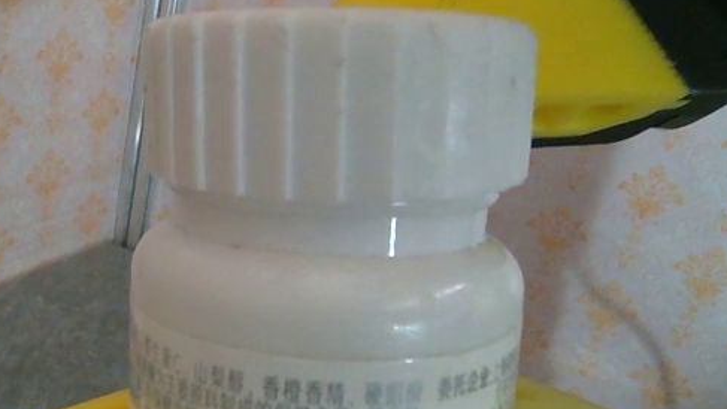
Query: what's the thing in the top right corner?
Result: something yellow with black edges
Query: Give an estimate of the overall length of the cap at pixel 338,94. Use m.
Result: 0.044 m
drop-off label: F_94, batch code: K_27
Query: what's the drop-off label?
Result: the drop-off label is F_94.
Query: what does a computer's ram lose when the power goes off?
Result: the data stored in it
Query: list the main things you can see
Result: white bottle with a ridged cap, yellow and black object, patterned wall, grey surface
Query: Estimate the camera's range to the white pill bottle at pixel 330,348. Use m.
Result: 0.056 m
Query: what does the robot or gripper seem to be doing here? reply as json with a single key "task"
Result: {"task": "unclear from one photo, maybe approaching or handling the item in front of the camera"}
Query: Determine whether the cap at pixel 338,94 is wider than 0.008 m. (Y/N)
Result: Y
